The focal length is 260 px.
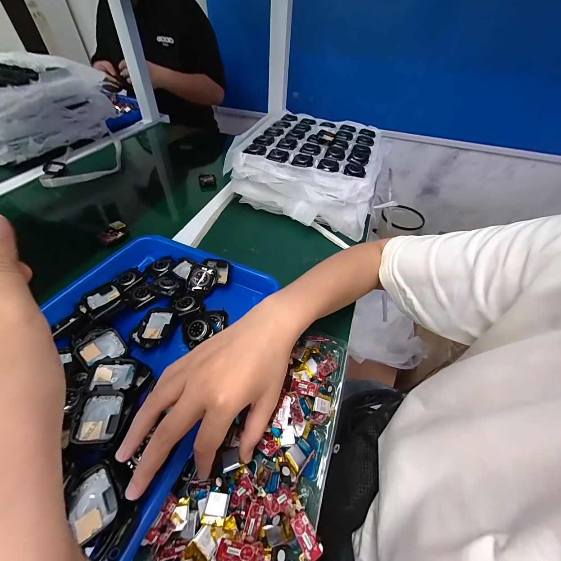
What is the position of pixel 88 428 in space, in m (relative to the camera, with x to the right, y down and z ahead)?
(-0.171, 0.132, 0.229)

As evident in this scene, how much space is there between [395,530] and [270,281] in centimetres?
28.1

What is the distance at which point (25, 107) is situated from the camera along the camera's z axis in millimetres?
556

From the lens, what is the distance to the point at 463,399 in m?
0.240

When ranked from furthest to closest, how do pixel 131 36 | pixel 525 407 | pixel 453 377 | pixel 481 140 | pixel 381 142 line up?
pixel 481 140 → pixel 131 36 → pixel 381 142 → pixel 453 377 → pixel 525 407

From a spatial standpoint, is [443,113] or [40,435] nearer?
[40,435]

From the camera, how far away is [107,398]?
244 mm

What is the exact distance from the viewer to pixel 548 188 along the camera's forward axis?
1.049 meters

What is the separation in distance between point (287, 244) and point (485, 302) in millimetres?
305

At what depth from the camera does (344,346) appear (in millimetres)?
334

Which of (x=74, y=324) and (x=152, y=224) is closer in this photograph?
(x=74, y=324)

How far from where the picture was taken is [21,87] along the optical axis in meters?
0.555

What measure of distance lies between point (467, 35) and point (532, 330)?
51.0 centimetres

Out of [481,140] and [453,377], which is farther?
[481,140]

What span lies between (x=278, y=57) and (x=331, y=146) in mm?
318

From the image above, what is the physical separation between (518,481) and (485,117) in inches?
34.41

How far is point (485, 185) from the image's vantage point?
3.547 feet

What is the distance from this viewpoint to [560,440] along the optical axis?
0.156m

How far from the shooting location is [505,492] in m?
0.173

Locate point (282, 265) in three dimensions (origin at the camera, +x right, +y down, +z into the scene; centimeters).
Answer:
(0.3, -2.6, 45.1)

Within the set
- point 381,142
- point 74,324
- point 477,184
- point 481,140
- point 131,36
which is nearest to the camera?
point 74,324

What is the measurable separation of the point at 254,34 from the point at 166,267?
82.6cm

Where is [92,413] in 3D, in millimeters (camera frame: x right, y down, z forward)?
(-172, 122, 235)
